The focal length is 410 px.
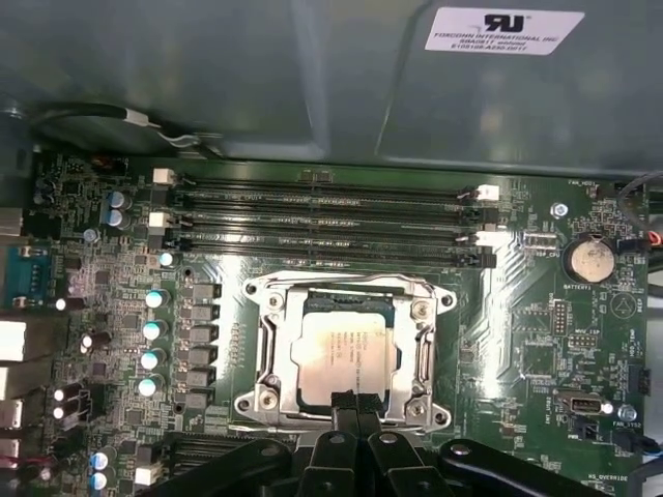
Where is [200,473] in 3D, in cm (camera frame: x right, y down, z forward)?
(-3.0, 5.1, 9.4)

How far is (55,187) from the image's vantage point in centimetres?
20.8

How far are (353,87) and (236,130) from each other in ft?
0.242

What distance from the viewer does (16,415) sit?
187mm

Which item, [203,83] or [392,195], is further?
[392,195]

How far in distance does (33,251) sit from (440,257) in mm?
202

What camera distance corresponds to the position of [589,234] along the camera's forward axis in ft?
0.643

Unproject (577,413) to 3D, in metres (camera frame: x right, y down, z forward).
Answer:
(0.117, 0.076, 0.192)

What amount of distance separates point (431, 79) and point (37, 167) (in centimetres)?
20.2

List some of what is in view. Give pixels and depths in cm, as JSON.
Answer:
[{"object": "socket", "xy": [271, 322], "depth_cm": 19.9}, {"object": "cpu", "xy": [344, 357], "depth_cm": 19.1}, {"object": "coin battery", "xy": [591, 258], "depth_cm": 19.3}]

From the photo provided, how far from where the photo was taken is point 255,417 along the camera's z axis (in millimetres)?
198

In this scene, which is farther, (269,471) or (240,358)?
(240,358)

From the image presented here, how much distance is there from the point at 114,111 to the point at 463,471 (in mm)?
168

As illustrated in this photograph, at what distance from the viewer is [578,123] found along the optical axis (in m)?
0.141

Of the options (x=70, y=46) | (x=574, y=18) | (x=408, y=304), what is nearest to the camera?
(x=574, y=18)

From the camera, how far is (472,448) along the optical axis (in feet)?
0.358

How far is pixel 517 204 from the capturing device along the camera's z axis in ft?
0.661

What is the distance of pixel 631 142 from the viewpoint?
15.4 centimetres
